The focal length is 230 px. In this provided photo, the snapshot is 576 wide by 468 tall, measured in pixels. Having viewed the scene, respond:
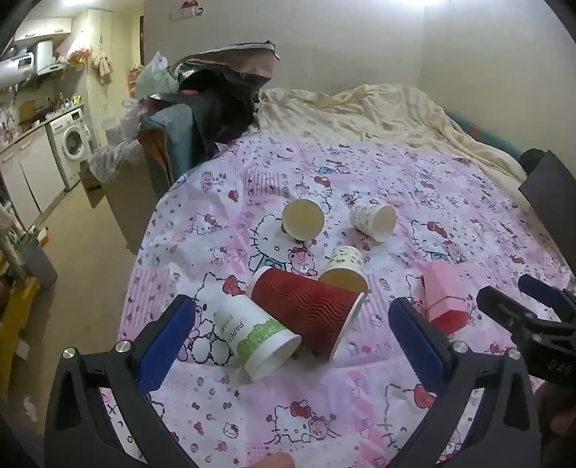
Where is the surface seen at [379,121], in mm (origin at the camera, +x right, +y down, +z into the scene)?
(521, -640, 1117)

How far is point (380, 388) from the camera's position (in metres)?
0.215

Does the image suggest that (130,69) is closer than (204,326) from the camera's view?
No

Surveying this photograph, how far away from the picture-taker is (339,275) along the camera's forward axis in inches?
11.02

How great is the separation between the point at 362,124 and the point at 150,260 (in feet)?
3.759

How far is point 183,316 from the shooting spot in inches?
3.71

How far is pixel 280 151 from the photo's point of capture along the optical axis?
27.32 inches

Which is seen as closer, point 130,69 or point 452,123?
point 452,123

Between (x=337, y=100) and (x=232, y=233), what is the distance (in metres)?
1.257

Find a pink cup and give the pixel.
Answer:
(443,300)

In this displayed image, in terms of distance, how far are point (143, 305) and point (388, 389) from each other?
1.179ft

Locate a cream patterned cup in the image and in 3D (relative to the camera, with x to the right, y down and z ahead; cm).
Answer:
(343, 268), at (7.0, 4.4, 27.7)

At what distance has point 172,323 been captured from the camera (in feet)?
0.269

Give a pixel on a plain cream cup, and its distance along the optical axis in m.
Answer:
(302,219), 0.375 m

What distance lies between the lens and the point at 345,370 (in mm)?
237

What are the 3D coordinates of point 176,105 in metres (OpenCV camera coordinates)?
(-0.290, -0.333, 0.474)

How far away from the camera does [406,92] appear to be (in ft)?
3.913

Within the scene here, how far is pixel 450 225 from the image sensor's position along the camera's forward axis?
44.9 centimetres

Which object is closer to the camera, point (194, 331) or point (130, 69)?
point (194, 331)

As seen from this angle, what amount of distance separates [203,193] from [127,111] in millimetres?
599

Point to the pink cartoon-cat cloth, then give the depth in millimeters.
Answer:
[400, 179], 587 millimeters

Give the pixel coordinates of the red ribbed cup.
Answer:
(308, 310)

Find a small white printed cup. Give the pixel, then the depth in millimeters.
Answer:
(372, 219), 372 millimeters
